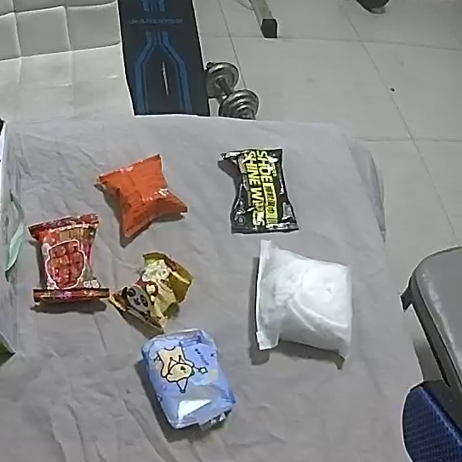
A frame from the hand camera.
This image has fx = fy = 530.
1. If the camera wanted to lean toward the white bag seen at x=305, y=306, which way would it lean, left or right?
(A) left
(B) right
(B) right
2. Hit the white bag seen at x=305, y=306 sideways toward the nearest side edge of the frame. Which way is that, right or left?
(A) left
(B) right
(B) right
